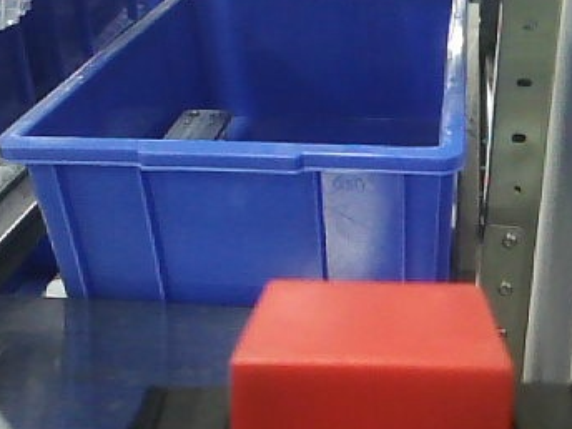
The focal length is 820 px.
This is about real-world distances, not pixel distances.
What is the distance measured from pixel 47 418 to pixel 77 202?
0.584 feet

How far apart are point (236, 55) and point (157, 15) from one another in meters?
0.142

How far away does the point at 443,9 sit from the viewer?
3.130ft

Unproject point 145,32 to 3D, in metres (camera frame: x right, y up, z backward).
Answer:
(-0.144, 0.188, -0.876)

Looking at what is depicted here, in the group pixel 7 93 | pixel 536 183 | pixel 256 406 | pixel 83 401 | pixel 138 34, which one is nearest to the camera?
pixel 256 406

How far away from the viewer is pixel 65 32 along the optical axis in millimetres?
1177

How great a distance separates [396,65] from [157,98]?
290 mm

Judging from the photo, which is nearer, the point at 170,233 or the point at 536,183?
the point at 170,233

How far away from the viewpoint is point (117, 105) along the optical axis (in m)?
0.807

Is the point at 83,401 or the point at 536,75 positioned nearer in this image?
the point at 83,401

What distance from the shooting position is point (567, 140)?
0.882 meters

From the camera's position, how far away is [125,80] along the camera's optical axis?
82.4 centimetres

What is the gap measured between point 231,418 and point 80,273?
615mm

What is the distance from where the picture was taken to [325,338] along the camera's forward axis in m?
0.093

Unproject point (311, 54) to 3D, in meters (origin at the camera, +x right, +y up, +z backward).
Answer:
(0.032, 0.196, -1.009)

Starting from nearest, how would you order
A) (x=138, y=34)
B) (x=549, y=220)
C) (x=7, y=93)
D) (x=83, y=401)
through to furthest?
(x=83, y=401)
(x=138, y=34)
(x=549, y=220)
(x=7, y=93)

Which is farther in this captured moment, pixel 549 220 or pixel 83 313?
pixel 549 220

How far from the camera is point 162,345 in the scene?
0.613 metres

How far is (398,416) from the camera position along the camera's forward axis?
91 mm

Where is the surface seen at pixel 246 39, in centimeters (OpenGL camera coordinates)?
(-4.7, 21.4, -101.8)

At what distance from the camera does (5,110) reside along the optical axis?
1.049 meters

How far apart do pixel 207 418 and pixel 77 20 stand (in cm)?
118.1

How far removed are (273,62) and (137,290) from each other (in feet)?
1.417
